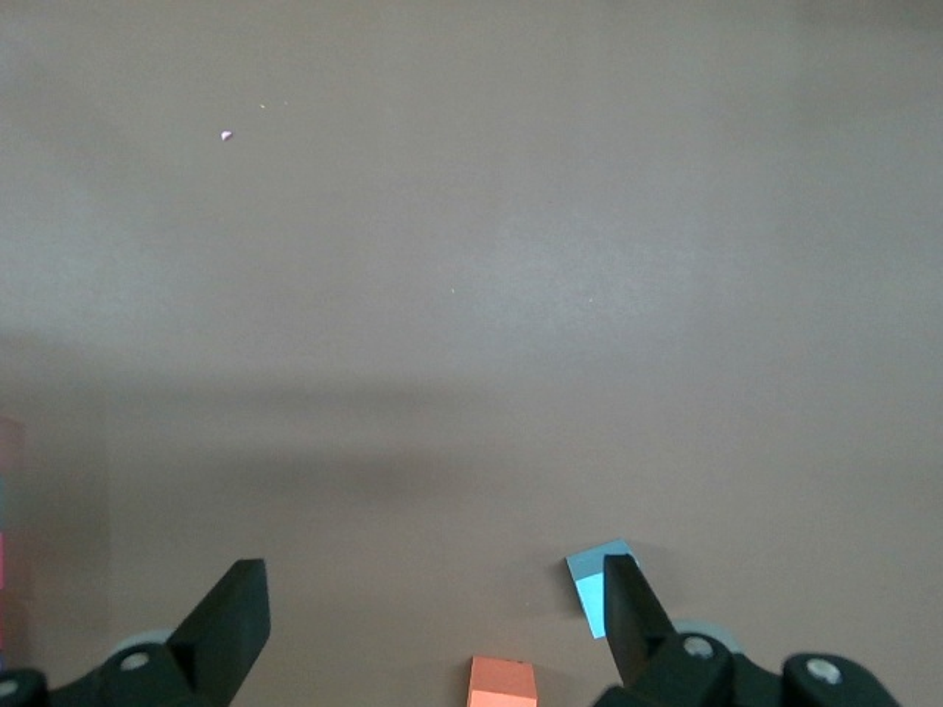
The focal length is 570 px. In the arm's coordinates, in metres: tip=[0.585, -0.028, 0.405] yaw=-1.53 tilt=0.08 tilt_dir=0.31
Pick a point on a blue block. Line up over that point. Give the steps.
Blue block: pixel (584, 566)
Spot straight below the gripper: (469, 399)
Error right in the picture ≈ 0.110 m
Error up in the picture ≈ -0.162 m
Picture right, in the arm's axes = (cos(yaw), sin(yaw)) = (cos(-1.53), sin(-1.53)) = (0.041, -0.999)
Picture up, in the arm's axes = (-sin(yaw), cos(yaw)) = (0.999, 0.041)
Move = error right · picture right + error up · picture up = 0.110 · (0.041, -0.999) + (-0.162) · (0.999, 0.041) = (-0.157, -0.117) m
New position = tip + move = (0.585, -0.028) + (-0.157, -0.117) = (0.428, -0.145) m
Distance to move = √((-0.157)² + (-0.117)²) = 0.196 m
Already lined up (within 0.02 m)? 0.196 ≥ 0.02, so no
